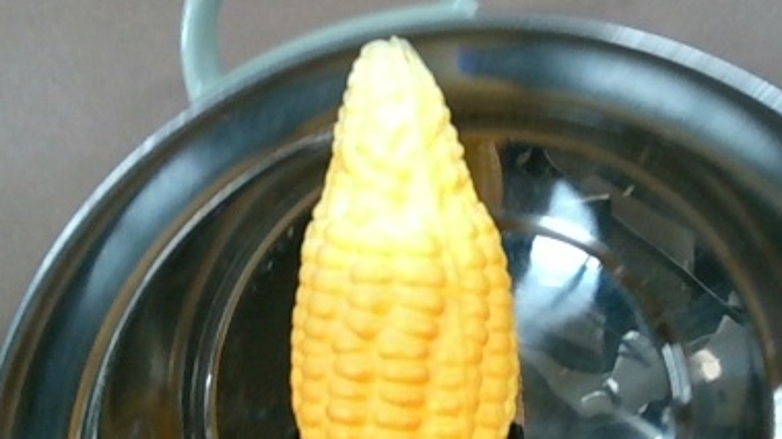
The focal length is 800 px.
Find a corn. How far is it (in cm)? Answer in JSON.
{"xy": [405, 343], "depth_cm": 13.4}
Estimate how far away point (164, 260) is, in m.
0.185
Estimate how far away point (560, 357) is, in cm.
28.4
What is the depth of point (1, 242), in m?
0.310
